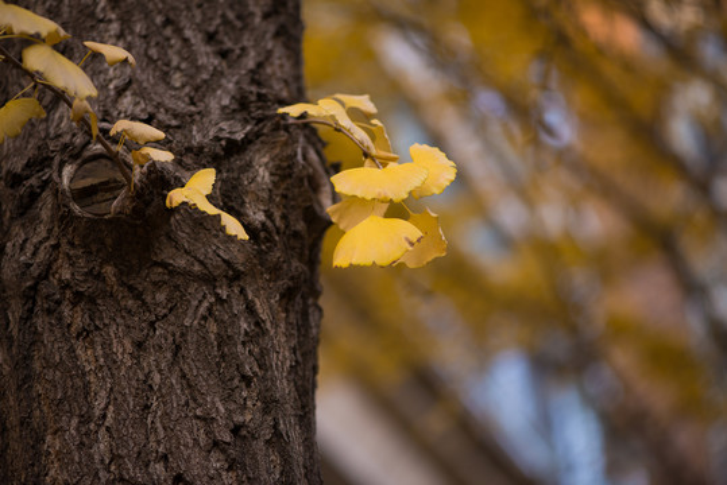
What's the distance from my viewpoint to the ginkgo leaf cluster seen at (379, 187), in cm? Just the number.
66.7

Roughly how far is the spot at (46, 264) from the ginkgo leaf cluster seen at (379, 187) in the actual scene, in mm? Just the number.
263

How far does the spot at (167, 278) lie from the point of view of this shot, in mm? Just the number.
747

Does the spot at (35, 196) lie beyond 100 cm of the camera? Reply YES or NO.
NO.

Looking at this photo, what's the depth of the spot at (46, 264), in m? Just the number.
0.737

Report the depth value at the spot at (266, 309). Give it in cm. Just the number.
76.7

